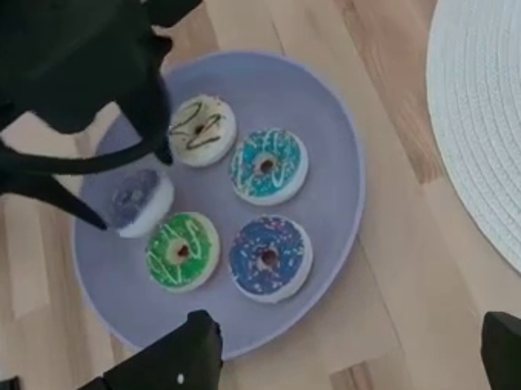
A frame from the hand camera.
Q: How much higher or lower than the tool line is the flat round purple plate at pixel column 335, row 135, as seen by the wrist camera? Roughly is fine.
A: Go 1 centimeter up.
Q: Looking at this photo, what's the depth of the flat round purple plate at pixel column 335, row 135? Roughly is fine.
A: Roughly 30 centimeters from the viewpoint.
